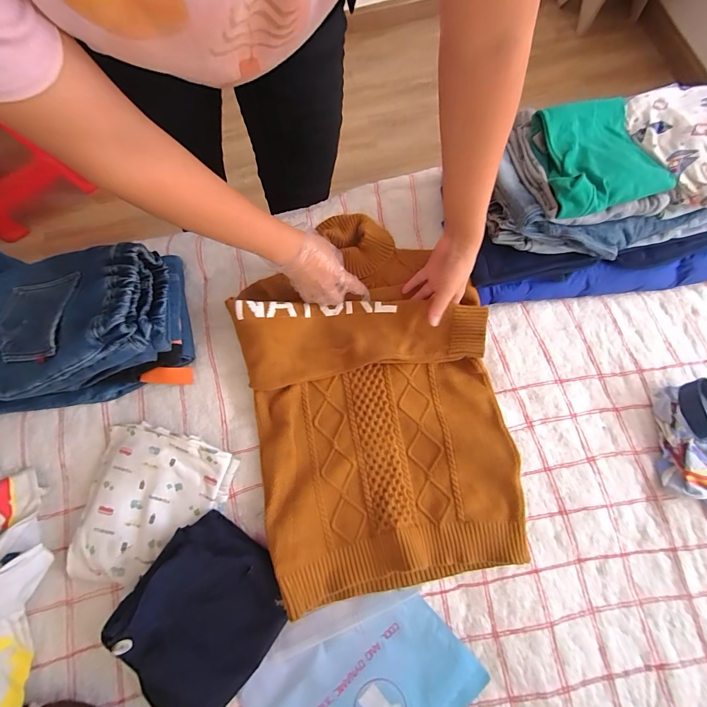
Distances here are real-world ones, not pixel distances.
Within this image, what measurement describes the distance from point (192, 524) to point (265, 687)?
225 millimetres

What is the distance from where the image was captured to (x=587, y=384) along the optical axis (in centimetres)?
52.1

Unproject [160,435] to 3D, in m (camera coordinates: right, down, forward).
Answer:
(-0.286, 0.122, 0.506)

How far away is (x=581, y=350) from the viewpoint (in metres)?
0.531

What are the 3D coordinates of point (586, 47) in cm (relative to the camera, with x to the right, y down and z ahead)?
(93.8, -123.0, 137.8)

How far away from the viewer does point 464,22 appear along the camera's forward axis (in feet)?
0.926

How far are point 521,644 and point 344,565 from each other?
9.66 inches

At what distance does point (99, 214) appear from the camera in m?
1.248

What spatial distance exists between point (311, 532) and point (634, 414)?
0.500 meters

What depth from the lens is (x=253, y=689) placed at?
1.445 ft

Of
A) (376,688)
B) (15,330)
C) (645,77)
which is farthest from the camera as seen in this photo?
(645,77)

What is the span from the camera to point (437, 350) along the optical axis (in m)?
0.507

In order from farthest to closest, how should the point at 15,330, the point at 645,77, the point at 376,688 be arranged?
the point at 645,77, the point at 15,330, the point at 376,688

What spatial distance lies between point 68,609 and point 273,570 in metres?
0.296

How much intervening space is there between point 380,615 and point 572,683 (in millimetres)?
248

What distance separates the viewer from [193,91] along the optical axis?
0.546m

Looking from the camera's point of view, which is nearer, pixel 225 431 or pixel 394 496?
pixel 394 496

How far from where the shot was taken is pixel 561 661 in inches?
17.21

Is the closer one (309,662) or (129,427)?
(309,662)

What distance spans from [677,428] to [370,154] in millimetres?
1347

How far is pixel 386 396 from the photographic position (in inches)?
20.37

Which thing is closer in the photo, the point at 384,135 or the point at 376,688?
the point at 376,688

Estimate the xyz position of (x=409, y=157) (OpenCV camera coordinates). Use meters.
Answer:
(0.221, -0.767, 1.342)
